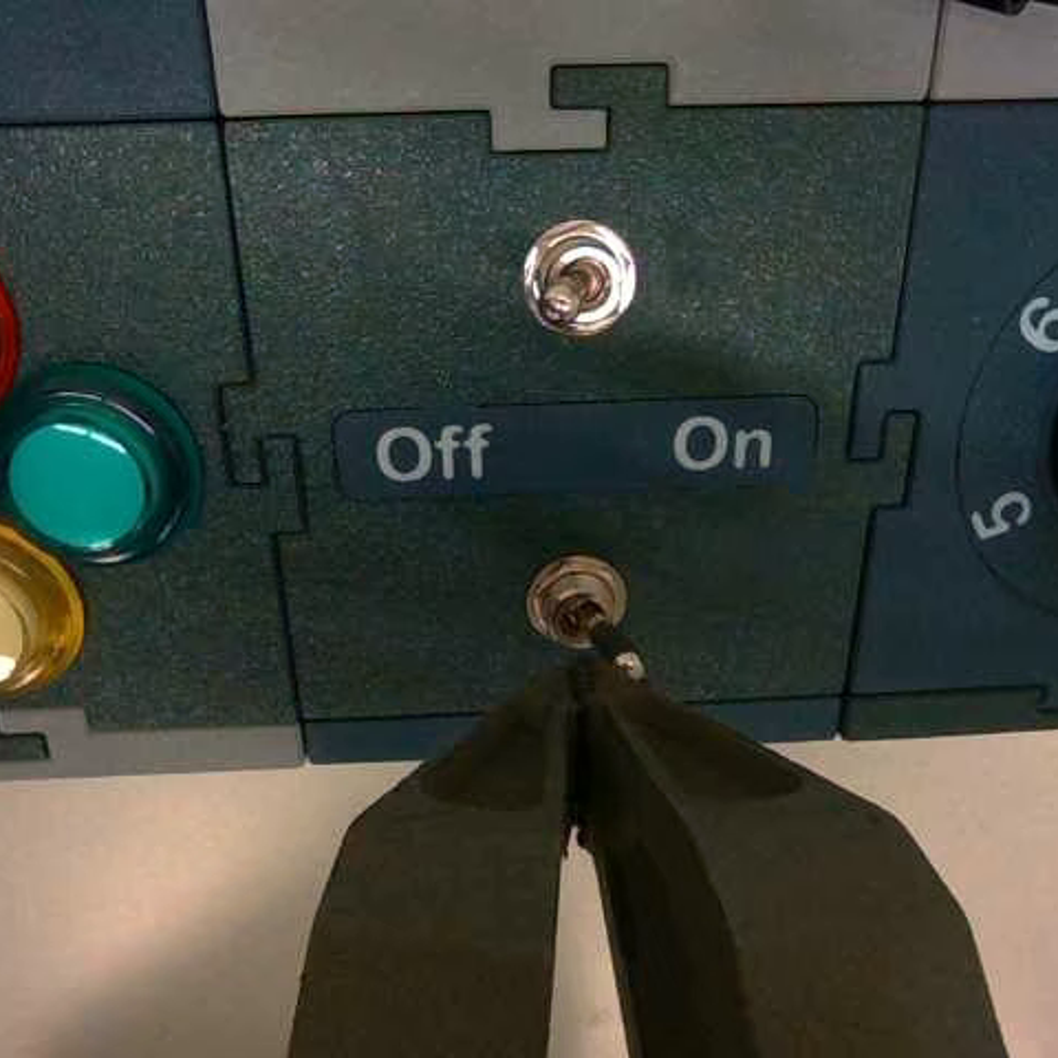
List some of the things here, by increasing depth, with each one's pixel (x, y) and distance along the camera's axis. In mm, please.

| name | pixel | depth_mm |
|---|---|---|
| metal toggle switch | [578, 276] | 139 |
| metal toggle switch | [578, 602] | 158 |

